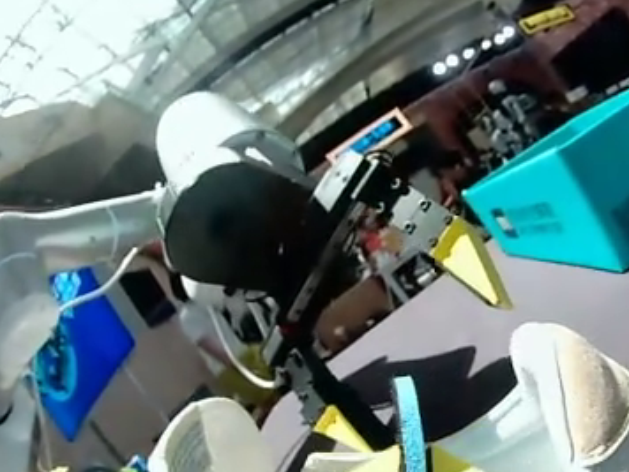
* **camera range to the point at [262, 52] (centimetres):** 561
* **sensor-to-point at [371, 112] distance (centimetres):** 652
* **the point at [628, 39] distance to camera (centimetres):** 362
